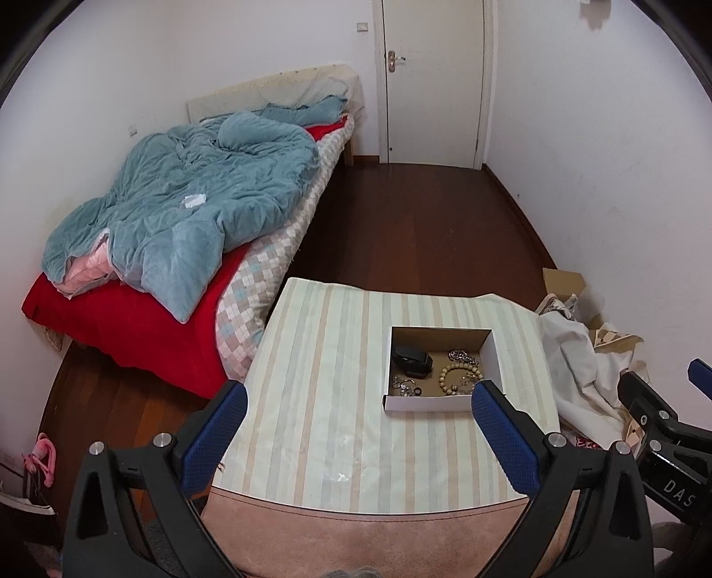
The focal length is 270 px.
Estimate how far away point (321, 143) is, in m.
1.306
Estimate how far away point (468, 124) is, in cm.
183.5
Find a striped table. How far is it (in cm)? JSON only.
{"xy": [321, 400], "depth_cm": 43.3}
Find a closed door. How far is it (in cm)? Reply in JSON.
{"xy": [434, 80], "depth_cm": 158.6}
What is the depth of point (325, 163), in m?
1.164
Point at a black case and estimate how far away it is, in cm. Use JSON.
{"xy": [413, 359], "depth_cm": 42.1}
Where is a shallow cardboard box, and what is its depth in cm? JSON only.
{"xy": [427, 403], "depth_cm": 37.5}
